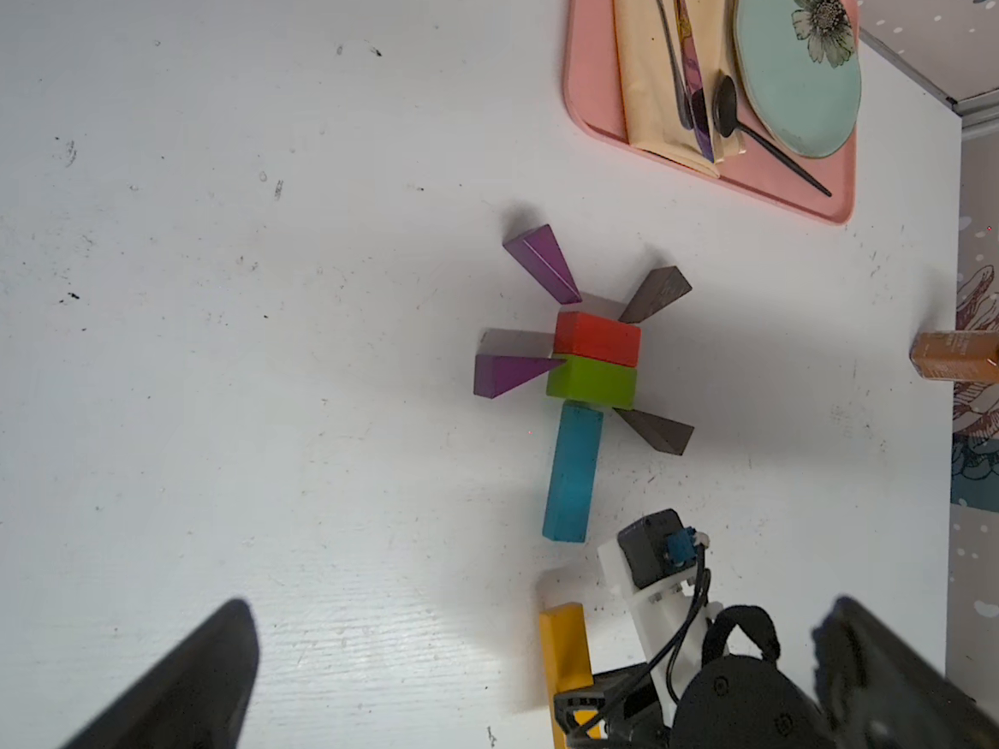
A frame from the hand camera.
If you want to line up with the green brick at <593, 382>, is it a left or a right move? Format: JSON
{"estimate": "right"}

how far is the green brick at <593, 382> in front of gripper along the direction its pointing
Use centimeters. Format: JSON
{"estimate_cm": 28.7}

